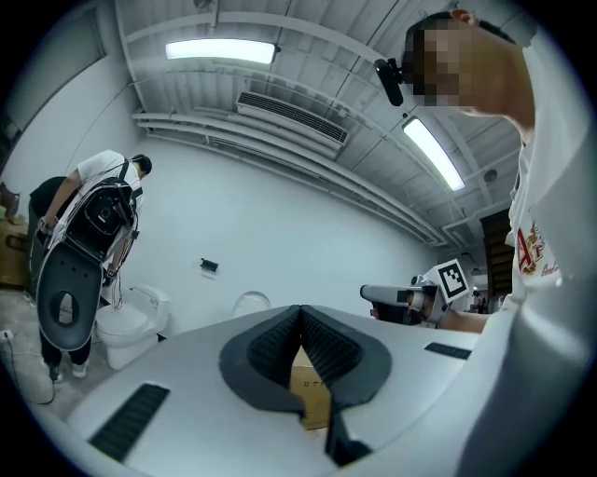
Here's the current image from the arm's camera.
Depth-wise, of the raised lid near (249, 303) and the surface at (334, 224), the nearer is the raised lid near (249, 303).
